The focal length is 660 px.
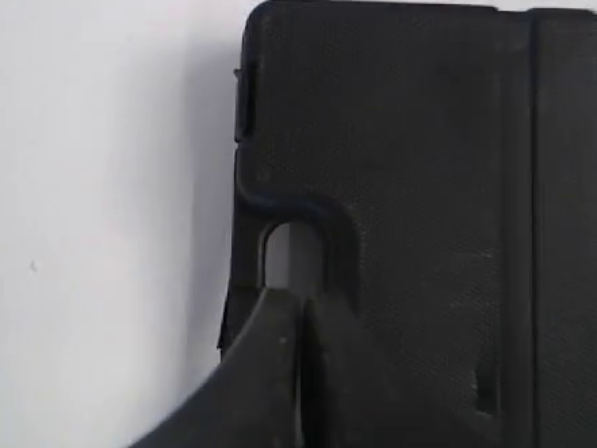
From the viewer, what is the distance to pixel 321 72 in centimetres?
25.4

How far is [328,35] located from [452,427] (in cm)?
20.4

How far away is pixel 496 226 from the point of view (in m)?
0.25

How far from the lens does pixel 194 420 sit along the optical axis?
75mm

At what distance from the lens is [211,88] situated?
31.2cm

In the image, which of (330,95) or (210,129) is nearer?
(330,95)

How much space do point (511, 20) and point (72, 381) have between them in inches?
9.47

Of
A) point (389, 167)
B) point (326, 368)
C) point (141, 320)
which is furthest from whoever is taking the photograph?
point (141, 320)

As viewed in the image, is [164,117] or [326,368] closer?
[326,368]

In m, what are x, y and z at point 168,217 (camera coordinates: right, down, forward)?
(-0.060, -0.003, 0.308)

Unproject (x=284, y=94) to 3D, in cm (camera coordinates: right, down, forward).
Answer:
(-0.5, -5.0, 25.4)

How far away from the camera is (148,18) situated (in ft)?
1.03

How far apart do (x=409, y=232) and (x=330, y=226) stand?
0.097 feet

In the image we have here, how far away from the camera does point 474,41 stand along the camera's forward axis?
0.842ft

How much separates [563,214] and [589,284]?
27 millimetres

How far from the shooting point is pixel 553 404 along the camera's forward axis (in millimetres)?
248

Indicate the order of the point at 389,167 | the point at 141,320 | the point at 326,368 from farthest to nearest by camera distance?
the point at 141,320, the point at 389,167, the point at 326,368

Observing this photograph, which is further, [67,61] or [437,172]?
[67,61]

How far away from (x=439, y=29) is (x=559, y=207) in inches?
3.24

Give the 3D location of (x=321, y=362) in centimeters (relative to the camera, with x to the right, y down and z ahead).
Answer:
(0.3, 1.9, 9.2)

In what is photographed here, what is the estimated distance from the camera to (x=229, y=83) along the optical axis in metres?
0.31

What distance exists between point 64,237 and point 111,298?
36 mm

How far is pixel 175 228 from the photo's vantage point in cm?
30.7
